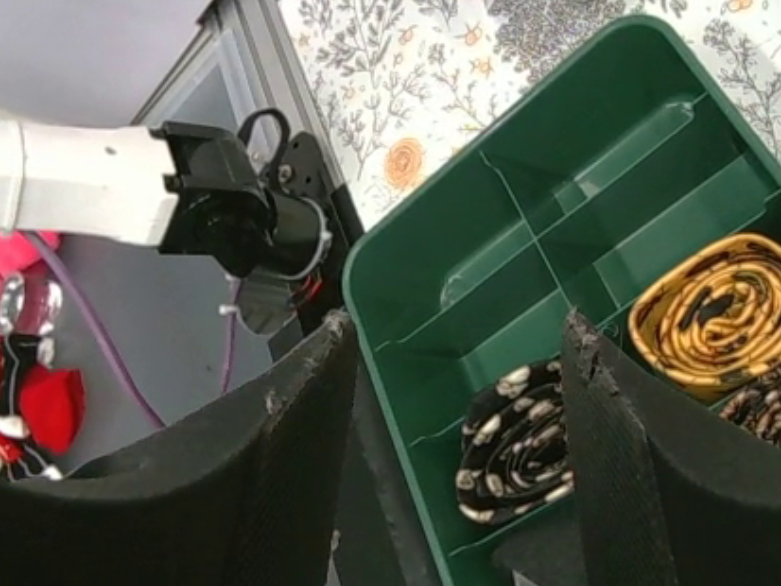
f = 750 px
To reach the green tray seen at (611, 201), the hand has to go right.
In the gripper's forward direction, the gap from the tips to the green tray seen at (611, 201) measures 18.2 cm.
